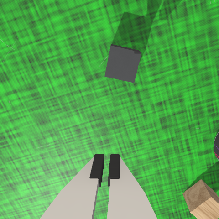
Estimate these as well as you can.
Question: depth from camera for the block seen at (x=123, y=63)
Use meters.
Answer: ~0.203 m.

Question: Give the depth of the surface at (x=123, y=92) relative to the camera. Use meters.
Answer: ~0.244 m.

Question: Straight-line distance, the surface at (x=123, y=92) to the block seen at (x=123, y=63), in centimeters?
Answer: ~4.8 cm.

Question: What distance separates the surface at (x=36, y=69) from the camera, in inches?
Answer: ~9.4 in.

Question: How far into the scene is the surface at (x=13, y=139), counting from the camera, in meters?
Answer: ~0.269 m.

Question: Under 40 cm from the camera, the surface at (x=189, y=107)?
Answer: Yes.

